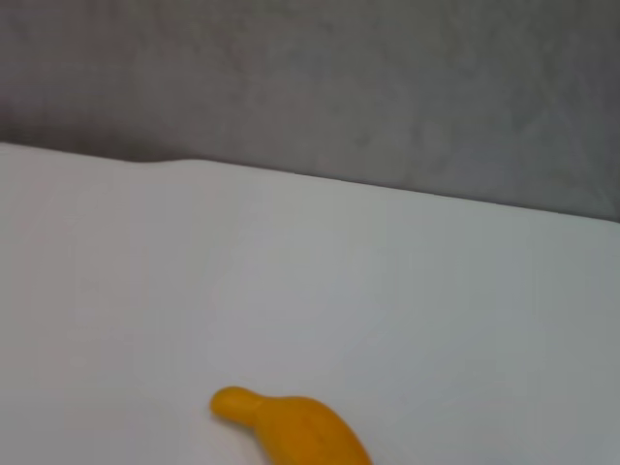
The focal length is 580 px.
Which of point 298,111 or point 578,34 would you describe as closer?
point 578,34

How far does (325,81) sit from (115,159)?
8.20 inches

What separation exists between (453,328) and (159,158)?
299 millimetres

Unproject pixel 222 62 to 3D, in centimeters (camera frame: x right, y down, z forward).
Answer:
(-7.4, -13.5, 46.6)

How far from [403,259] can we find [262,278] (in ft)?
0.374

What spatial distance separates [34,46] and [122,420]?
31.7 centimetres

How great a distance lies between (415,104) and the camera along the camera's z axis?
0.470 m

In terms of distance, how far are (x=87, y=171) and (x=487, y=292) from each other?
339mm

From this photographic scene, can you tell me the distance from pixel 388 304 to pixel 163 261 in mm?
166

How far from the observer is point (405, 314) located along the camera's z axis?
0.411 m

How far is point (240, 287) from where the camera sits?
413 mm

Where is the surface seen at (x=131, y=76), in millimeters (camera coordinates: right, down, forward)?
(-150, -128, 480)

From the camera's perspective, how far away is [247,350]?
369 millimetres

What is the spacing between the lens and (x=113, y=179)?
0.495 meters

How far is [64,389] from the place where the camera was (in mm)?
333

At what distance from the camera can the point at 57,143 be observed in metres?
0.528

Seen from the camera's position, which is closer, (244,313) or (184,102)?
(244,313)

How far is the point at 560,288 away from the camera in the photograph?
0.453m

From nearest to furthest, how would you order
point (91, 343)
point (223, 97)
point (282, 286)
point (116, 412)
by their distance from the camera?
point (116, 412), point (91, 343), point (282, 286), point (223, 97)

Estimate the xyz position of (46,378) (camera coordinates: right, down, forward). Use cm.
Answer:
(-15.3, 8.2, 33.7)

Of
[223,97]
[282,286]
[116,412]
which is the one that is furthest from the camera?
[223,97]

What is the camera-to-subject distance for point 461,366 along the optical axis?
380mm

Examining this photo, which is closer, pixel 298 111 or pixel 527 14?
pixel 527 14
